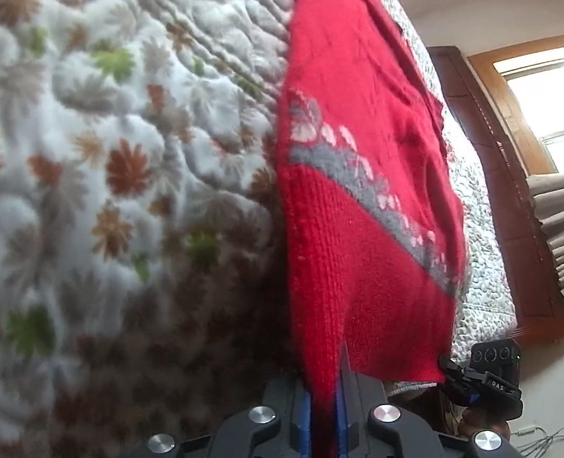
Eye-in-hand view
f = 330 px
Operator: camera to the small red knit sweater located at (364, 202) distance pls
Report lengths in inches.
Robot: Estimated at 6.4 inches.
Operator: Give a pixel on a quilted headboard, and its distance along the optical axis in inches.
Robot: I can't tell, because I don't see any quilted headboard.
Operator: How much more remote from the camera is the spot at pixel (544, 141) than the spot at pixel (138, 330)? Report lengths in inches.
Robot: Something like 50.3 inches.
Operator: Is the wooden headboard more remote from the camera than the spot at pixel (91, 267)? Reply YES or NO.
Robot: YES
